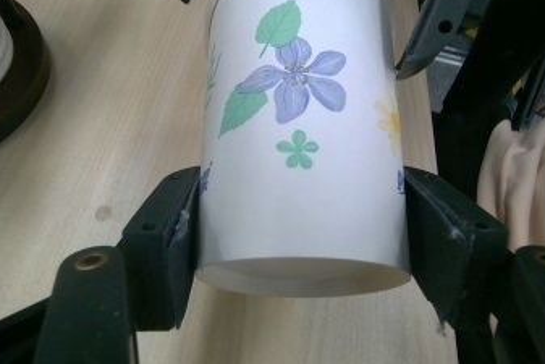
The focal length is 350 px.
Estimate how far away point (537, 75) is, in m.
1.05
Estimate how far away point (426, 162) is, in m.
0.19
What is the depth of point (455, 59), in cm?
117.1
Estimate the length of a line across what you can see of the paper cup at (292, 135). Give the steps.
Actual size ≈ 4.4 cm
Edge pixels: (206, 135), (398, 135)
Size in pixels = 398 - 206 = 192 px
